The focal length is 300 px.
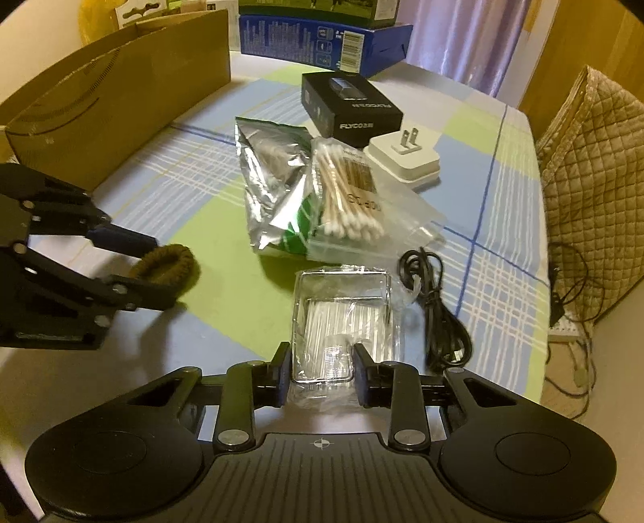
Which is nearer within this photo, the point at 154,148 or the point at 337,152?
the point at 337,152

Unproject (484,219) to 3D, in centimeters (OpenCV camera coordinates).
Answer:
(15.9, -5.8, 25.8)

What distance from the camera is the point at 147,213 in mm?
232

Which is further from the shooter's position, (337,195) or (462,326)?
(337,195)

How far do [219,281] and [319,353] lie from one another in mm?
101

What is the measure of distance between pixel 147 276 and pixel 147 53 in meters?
0.252

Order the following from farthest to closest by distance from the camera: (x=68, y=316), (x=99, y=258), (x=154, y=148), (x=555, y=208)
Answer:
(x=555, y=208), (x=154, y=148), (x=99, y=258), (x=68, y=316)

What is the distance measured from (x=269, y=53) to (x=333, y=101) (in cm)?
31.8

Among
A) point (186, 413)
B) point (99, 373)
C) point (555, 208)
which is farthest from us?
point (555, 208)

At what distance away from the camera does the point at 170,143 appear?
292mm

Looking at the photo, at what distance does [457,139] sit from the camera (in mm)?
334

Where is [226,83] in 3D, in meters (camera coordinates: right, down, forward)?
(-0.146, -0.303, 0.380)

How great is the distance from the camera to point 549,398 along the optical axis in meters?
0.465

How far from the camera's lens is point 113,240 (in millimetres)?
163

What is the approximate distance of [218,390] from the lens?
0.083 meters

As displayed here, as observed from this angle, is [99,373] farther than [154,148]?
No

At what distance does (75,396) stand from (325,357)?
177 mm

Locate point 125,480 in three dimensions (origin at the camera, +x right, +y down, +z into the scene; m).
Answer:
(-0.036, 0.037, 0.037)

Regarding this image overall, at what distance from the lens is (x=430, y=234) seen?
0.778ft

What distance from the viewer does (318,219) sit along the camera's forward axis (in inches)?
7.29

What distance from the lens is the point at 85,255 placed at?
7.99 inches

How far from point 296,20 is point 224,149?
0.318 metres

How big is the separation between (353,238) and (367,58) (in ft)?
1.248
